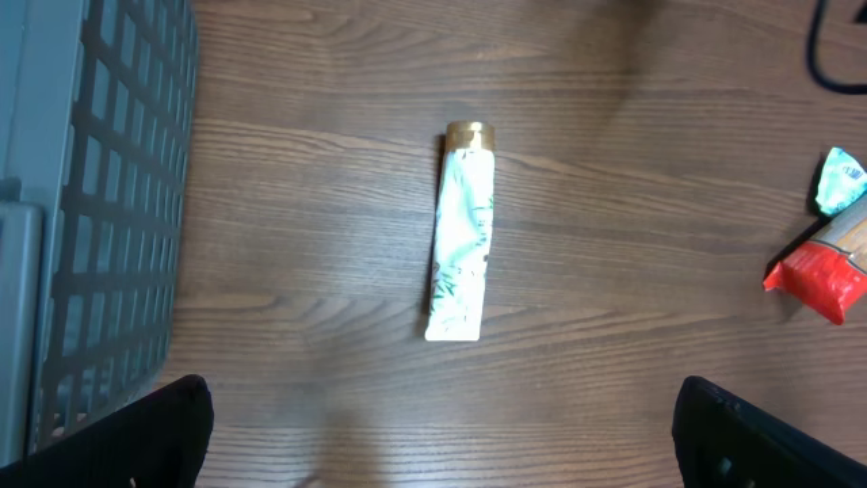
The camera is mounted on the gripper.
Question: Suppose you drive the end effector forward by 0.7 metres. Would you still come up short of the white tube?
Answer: no

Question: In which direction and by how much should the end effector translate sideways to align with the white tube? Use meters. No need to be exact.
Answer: 0.03 metres right

